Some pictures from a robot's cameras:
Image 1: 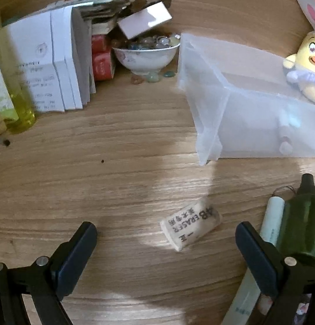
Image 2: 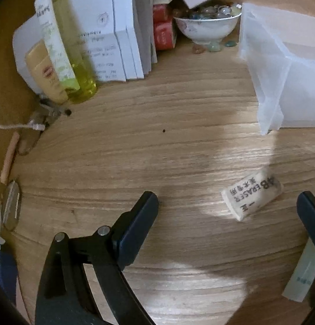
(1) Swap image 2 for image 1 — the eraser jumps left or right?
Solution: Left
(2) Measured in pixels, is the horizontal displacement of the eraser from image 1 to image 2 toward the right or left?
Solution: Right
